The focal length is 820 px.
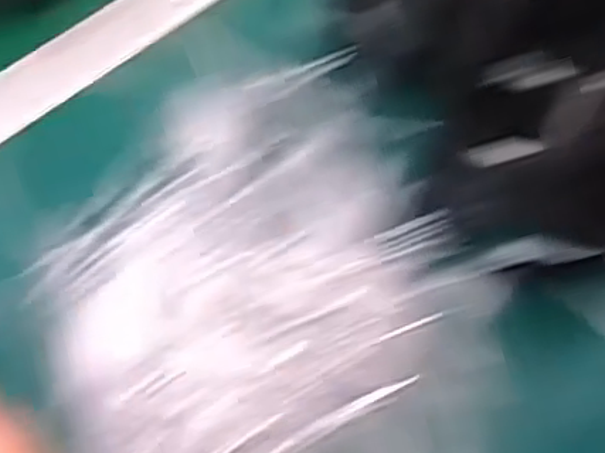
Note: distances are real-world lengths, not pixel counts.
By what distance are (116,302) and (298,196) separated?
0.11 meters

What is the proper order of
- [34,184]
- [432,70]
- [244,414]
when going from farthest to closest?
[432,70] → [34,184] → [244,414]

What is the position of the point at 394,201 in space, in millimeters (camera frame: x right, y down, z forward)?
(47, -13, 432)

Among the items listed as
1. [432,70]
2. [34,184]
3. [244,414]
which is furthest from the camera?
[432,70]

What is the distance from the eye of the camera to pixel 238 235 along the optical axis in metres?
0.42

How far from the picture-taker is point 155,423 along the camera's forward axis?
346 mm

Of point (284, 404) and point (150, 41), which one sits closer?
point (284, 404)

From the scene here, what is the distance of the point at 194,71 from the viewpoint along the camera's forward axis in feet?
1.52

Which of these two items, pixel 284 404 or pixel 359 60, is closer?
pixel 284 404

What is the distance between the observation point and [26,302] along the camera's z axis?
379 millimetres

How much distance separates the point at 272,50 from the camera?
18.54 inches

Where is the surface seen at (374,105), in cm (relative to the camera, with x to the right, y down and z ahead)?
(3.9, -6.6, 45.7)

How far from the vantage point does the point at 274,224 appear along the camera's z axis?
0.42 meters

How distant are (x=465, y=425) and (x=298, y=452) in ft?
0.26

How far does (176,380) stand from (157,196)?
10.6 centimetres

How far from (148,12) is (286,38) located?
8.7cm

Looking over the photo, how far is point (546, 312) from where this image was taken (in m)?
0.41

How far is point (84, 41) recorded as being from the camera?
1.575 ft

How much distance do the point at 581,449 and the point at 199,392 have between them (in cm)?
17.3

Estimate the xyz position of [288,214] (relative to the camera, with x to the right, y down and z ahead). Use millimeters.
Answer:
(-8, -6, 428)

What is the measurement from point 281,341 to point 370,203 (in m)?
0.09

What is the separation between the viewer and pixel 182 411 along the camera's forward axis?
35.4 centimetres

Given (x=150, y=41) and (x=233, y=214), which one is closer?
(x=233, y=214)
